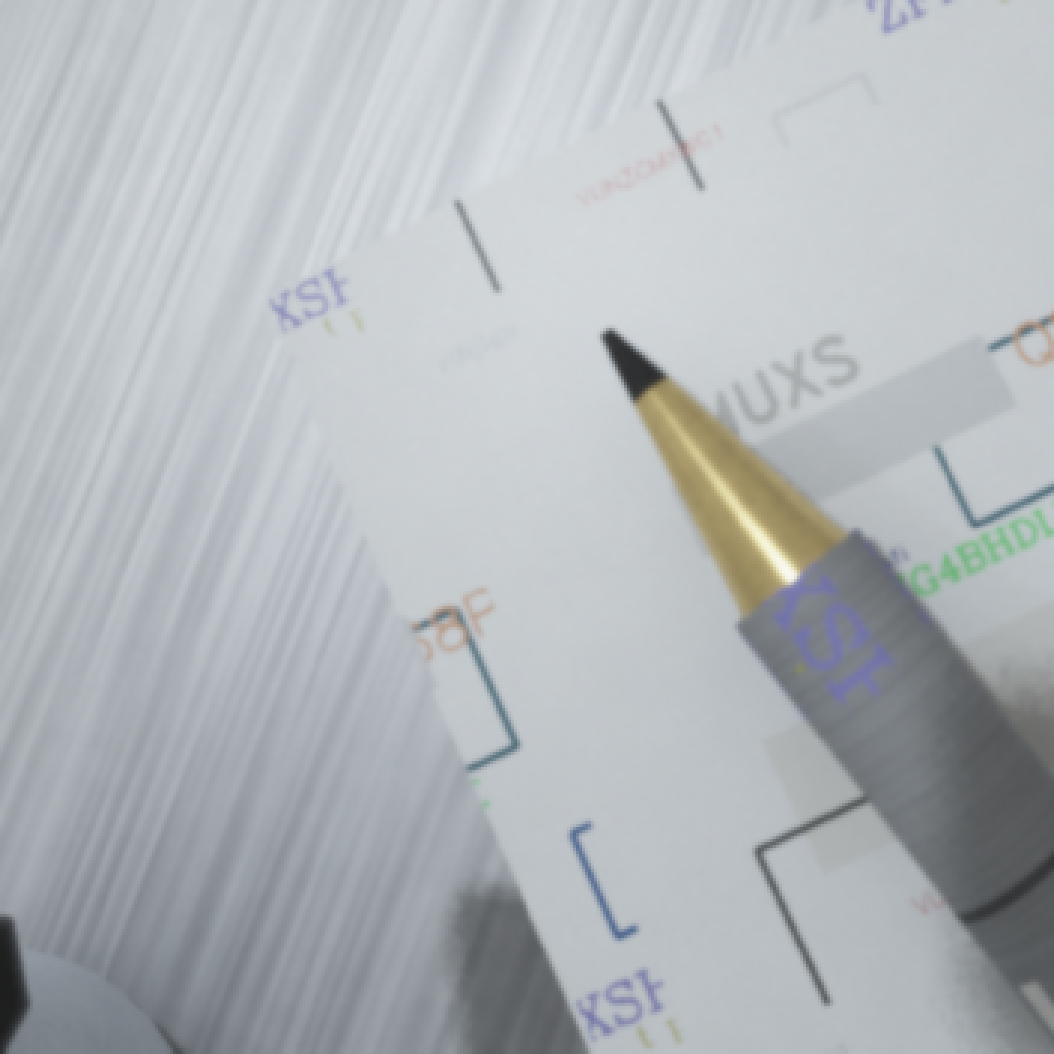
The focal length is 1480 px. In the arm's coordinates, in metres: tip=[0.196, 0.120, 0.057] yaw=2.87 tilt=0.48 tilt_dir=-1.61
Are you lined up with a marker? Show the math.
Marker: pixel (936, 753)
Going straight down, the gripper lands at: (759, 775)
Gap right in the picture: about 0.016 m
Gap up in the picture: about 0.005 m
Picture right, in the arm's axes = (cos(yaw), sin(yaw)) = (cos(2.87), sin(2.87)) = (-0.963, 0.268)
Picture up, in the arm's axes = (-sin(yaw), cos(yaw)) = (-0.268, -0.963)
Move = gap right * picture right + gap up * picture up = 0.016 * (-0.963, 0.268) + 0.005 * (-0.268, -0.963) = (-0.017, -0.001) m
New position = tip + move = (0.196, 0.120) + (-0.017, -0.001) = (0.179, 0.119) m
Length of the move = sqrt((-0.017)^2 + (-0.001)^2) = 0.017 m
Lined up (within 0.02 m)? 0.017 < 0.02, so yes
